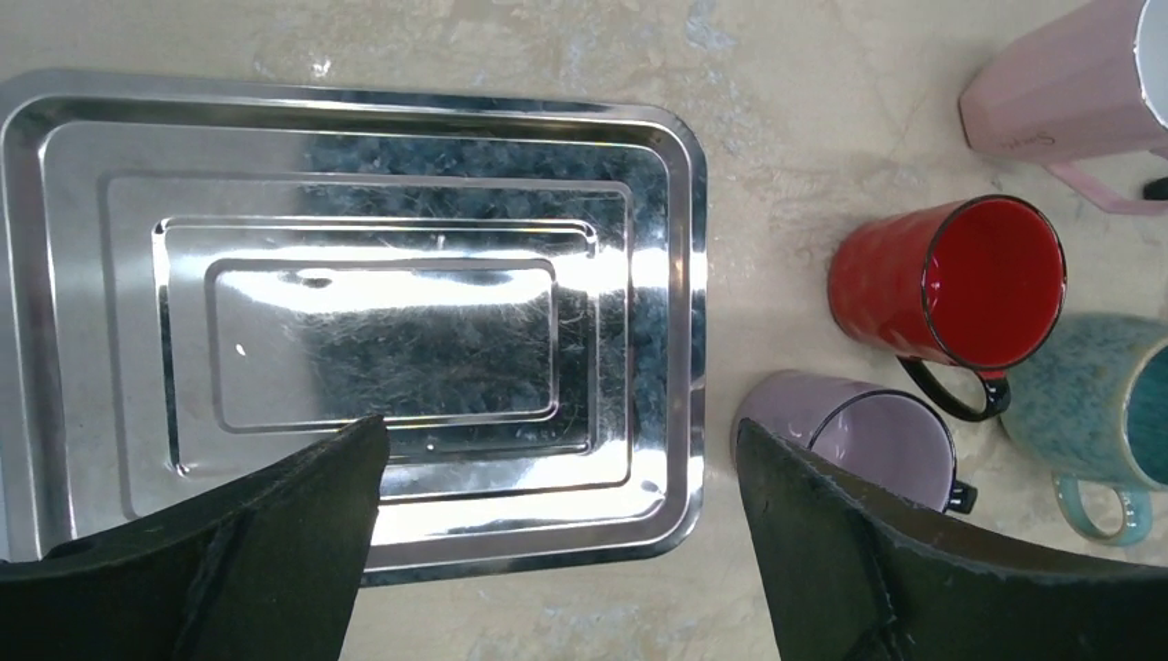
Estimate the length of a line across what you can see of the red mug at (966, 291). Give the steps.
Physical span: about 10.4 cm
Edge pixels: (877, 221), (1037, 347)
Apparent span = sqrt((1037 - 877)^2 + (347 - 221)^2) = 204 px
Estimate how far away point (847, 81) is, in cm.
35.9
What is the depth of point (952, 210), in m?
0.287
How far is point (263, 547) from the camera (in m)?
0.090
